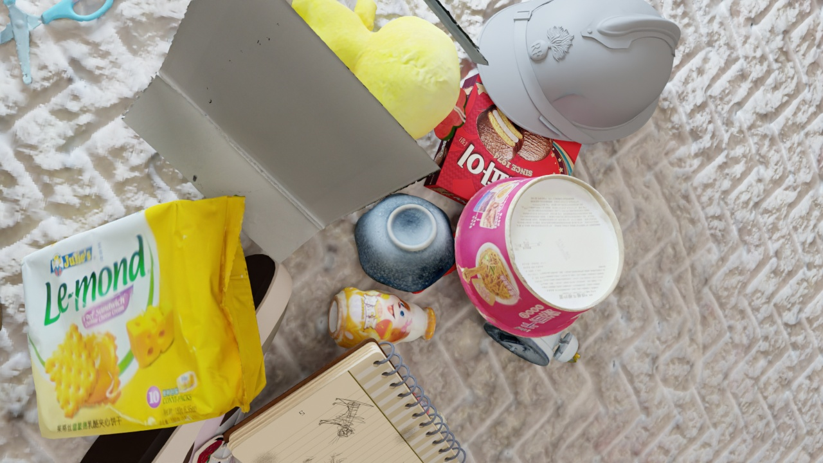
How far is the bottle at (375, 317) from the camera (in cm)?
61.8
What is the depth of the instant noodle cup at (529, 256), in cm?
60.7
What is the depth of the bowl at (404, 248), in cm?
60.7
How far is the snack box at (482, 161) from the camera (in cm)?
67.6
